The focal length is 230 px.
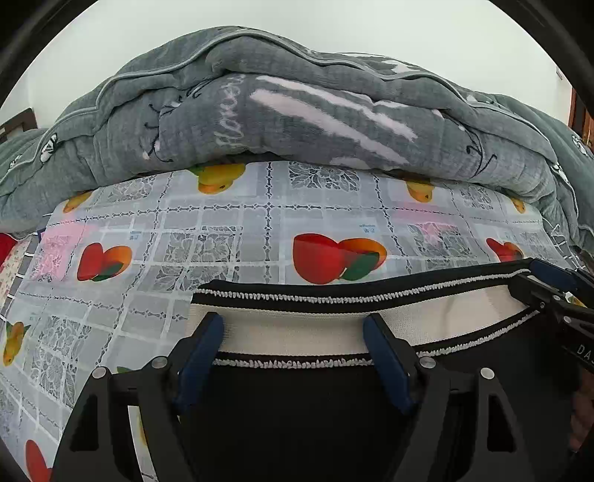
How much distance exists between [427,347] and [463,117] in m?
0.285

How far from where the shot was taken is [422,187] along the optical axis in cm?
25.0

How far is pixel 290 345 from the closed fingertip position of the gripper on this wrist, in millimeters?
23

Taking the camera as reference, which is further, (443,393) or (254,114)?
(254,114)

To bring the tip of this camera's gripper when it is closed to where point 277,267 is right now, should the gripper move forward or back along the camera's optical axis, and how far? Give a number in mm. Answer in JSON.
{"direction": "forward", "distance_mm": 48}

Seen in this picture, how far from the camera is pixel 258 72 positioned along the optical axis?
0.628 feet

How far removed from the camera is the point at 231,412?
3.47 inches

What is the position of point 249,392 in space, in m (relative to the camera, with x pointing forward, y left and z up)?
(0.095, 0.021, -0.066)

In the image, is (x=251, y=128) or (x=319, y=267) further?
(x=251, y=128)

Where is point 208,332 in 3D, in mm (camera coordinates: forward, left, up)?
(94, 38, -34)

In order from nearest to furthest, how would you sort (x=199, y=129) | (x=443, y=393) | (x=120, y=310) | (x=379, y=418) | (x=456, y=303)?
(x=443, y=393) < (x=379, y=418) < (x=456, y=303) < (x=120, y=310) < (x=199, y=129)

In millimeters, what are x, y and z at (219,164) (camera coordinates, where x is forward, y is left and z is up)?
(244, 87, 108)

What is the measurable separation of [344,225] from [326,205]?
0.096ft

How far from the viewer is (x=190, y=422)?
82mm

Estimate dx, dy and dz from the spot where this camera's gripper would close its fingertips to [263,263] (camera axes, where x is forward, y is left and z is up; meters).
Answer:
(0.050, 0.024, 0.029)

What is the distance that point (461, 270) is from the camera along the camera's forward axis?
0.420 feet

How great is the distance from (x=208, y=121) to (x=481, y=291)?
0.291 m

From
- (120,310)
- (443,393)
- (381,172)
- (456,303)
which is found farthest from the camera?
(381,172)

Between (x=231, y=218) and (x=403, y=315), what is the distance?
168mm

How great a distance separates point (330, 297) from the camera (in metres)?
0.121

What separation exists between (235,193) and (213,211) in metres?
0.031

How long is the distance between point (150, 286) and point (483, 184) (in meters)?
0.447

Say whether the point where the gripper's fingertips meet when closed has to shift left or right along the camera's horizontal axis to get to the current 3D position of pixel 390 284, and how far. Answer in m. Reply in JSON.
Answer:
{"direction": "right", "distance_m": 0.057}

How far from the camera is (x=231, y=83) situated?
0.192 meters

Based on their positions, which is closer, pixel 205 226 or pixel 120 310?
pixel 120 310

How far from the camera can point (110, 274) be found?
0.166 metres

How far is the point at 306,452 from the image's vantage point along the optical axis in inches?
2.97
